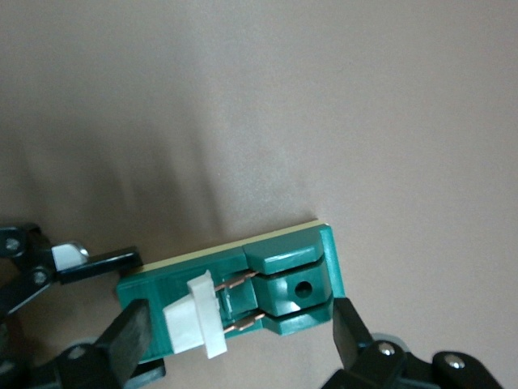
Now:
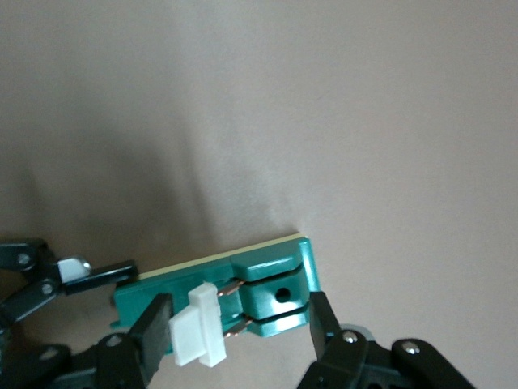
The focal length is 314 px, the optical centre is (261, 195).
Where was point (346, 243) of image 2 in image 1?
[369, 231]
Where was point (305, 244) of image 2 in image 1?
[326, 232]
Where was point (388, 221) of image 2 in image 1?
[415, 208]
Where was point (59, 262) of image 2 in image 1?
[53, 249]
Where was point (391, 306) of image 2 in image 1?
[417, 300]
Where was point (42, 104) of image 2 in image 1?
[35, 77]
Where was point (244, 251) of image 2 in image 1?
[259, 240]
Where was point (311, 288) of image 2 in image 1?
[332, 282]
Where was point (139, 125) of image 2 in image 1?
[142, 100]
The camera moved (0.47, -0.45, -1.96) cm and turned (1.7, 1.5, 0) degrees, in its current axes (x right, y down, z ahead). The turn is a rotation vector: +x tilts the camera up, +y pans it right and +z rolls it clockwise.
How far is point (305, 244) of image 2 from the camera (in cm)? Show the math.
Same point in image 1: (326, 232)
Lens distortion: small
Corrected for the turn = (326, 232) rotated by (-1.7, -1.5, 0) degrees = (318, 241)
Parallax in x = 318 - 305 = 13 px
Pixels from centre = 318 - 261 = 57 px
Depth = (focal length * move right - pixels from centre * move ahead) / parallax = (314 * 0.47 - 57 * (-1.96)) / 13 = (147.58 - (-111.72)) / 13 = 259.3 / 13 = 19.9 cm
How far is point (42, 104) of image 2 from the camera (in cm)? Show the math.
Same point in image 1: (35, 77)
Lens distortion: small
Corrected for the turn = (35, 77) rotated by (-1.7, -1.5, 0) degrees = (25, 85)
Parallax in y = 85 - 104 = -19 px
Pixels from centre = 85 - 195 = -110 px
Depth = (focal length * move down - pixels from centre * move ahead) / parallax = (314 * (-0.45) - (-110) * (-1.96)) / (-19) = (-141.3 - 215.6) / (-19) = -356.9 / (-19) = 18.8 cm
